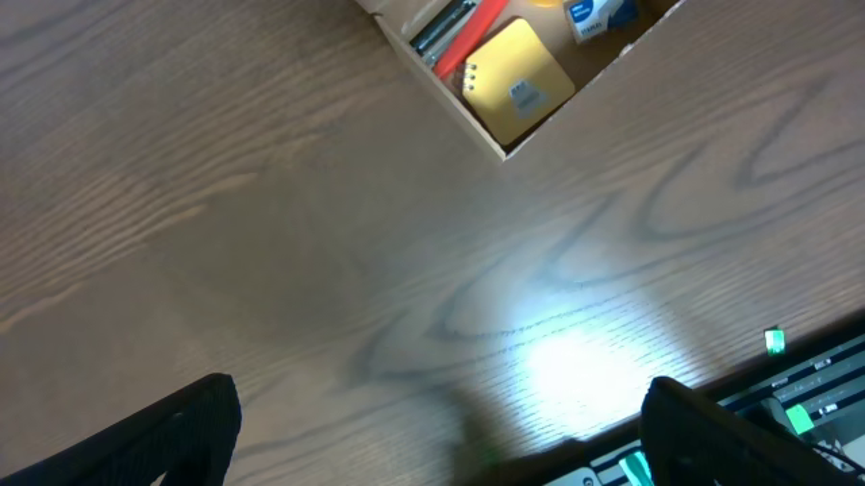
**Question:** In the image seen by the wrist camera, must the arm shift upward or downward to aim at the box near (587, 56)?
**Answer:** up

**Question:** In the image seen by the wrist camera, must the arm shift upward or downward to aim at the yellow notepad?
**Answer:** up

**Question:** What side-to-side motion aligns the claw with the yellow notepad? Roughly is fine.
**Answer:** right: 70 mm

